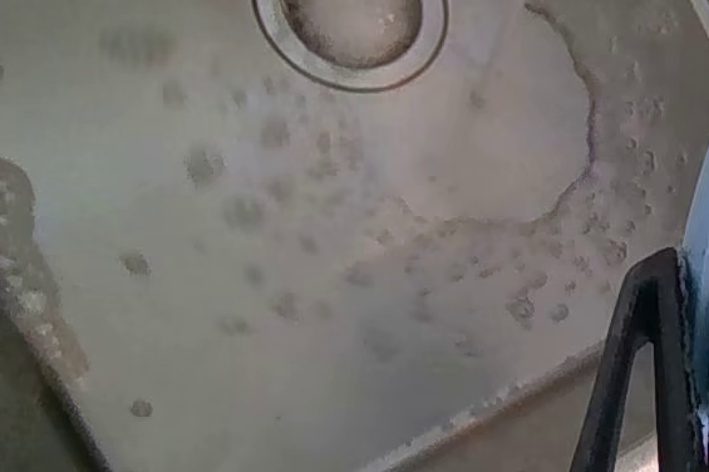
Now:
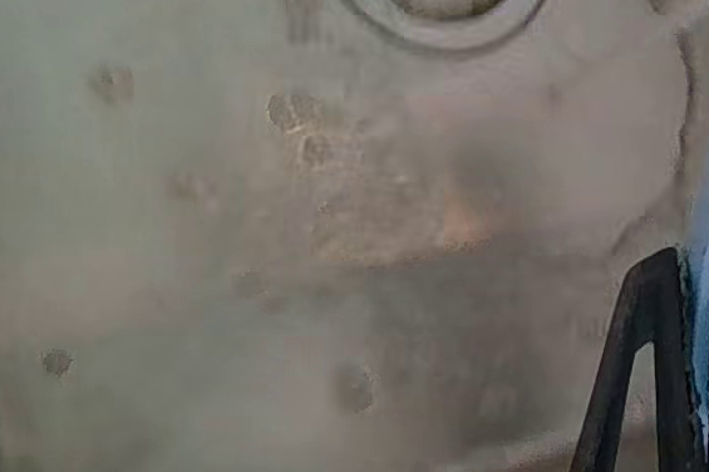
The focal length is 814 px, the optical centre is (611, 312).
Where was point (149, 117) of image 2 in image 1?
[171, 188]
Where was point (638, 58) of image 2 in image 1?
[532, 57]
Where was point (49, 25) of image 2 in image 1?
[86, 140]
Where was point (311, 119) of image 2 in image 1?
[290, 164]
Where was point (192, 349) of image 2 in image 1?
[244, 356]
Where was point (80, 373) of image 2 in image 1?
[164, 391]
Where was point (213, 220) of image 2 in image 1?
[236, 254]
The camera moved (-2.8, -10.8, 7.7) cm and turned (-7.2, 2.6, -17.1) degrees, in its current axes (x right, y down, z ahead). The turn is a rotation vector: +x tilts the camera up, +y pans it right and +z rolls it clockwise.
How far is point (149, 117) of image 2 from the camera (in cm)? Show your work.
Same point in image 1: (171, 188)
Lens distortion: small
Without the rotation = (171, 188) rotated by (7.2, -2.6, 17.1) degrees = (180, -62)
Disparity in y = -62 - 117 = -179 px
Pixels from centre = -62 - 312 = -374 px
Depth = (focal length * move down - pixels from centre * move ahead) / disparity = (814 * (-10.8) - (-374) * 7.7) / (-179) = (-8791.2 - (-2879.8)) / (-179) = -5911.4 / (-179) = 33.0 cm
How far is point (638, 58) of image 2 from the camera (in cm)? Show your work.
Same point in image 1: (532, 57)
Lens distortion: small
Without the rotation = (532, 57) rotated by (7.2, -2.6, 17.1) degrees = (589, -79)
Disparity in y = -79 - 58 = -137 px
Pixels from centre = -79 - 312 = -391 px
Depth = (focal length * move down - pixels from centre * move ahead) / disparity = (814 * (-10.8) - (-391) * 7.7) / (-137) = (-8791.2 - (-3010.7)) / (-137) = -5780.5 / (-137) = 42.2 cm
